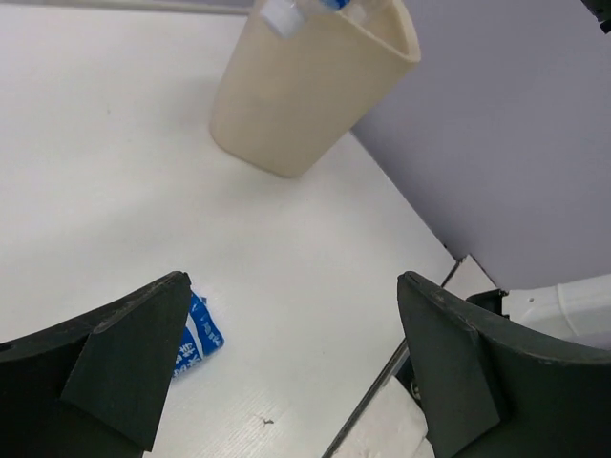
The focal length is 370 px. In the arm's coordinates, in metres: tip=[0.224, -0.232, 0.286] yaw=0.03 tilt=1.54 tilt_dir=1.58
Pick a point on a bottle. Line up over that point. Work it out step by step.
Bottle: pixel (284, 16)
Going straight down, the gripper lands at: (141, 408)
Gap right in the image ≈ 0.013 m
Gap up in the image ≈ 0.353 m
Image right, in the arm's axes = (cos(yaw), sin(yaw)) = (cos(0.03), sin(0.03)) = (1.000, 0.030)
Image up, in the arm's axes = (-sin(yaw), cos(yaw)) = (-0.030, 1.000)
Move = gap right * image right + gap up * image up = 0.013 * (1.000, 0.030) + 0.353 * (-0.030, 1.000) = (0.002, 0.353) m
New position = tip + move = (0.224, -0.232) + (0.002, 0.353) = (0.226, 0.121) m
Length of the move = sqrt(0.002^2 + 0.353^2) = 0.353 m
Lined up before moving (within 0.02 m)? 0.353 >= 0.02, so no
